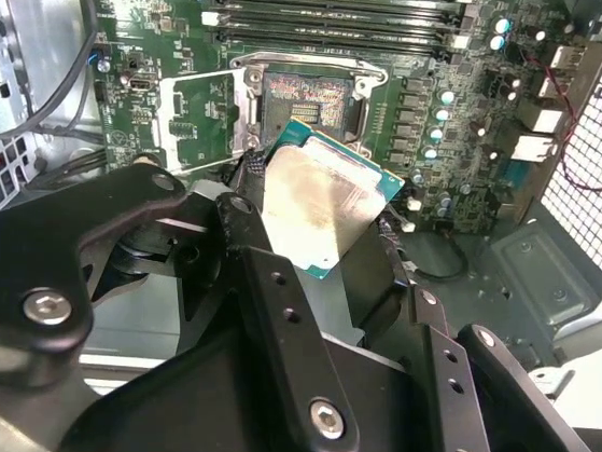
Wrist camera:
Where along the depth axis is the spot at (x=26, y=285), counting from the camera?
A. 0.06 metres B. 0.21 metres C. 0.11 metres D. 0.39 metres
A
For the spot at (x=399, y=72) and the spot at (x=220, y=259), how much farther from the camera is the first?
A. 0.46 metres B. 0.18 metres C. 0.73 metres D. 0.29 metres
B
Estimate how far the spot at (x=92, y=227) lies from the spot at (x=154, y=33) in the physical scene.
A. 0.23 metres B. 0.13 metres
A
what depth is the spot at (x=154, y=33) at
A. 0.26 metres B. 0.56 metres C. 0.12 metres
A
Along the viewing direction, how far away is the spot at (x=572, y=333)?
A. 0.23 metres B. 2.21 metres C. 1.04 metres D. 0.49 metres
A
